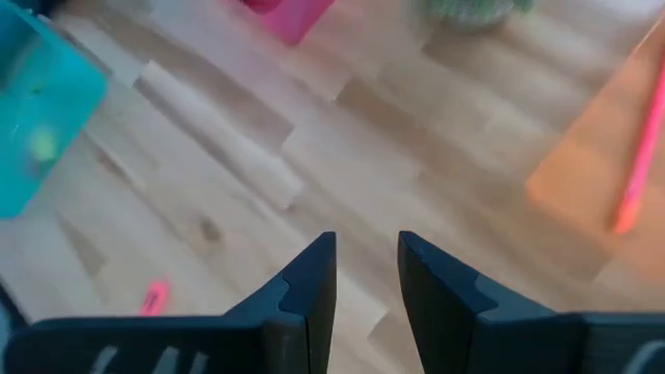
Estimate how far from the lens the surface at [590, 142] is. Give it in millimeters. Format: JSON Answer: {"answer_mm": 293}
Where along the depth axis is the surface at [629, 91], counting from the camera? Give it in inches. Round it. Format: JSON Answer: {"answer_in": 11}
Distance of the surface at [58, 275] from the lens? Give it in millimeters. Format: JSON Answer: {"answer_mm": 423}
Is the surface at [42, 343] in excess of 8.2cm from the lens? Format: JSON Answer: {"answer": false}
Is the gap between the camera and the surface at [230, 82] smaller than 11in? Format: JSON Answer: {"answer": false}
